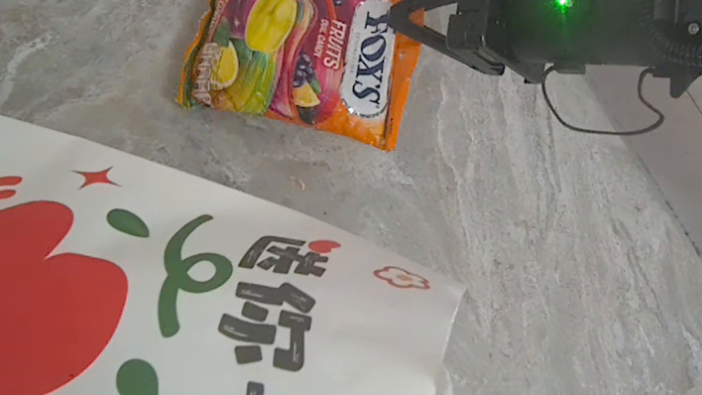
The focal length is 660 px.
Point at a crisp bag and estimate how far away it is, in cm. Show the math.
Location: (299, 55)
Endpoints: (201, 23), (413, 70)
Size in pixels = √((413 − 201)² + (70 − 23)²) = 217 px
True size ≈ 16.3 cm
Distance = focal length × true size / size in pixels = 660 × 16.3 / 217 = 49.6 cm
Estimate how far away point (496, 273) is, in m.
0.523
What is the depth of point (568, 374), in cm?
51.7
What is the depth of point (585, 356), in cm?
53.4
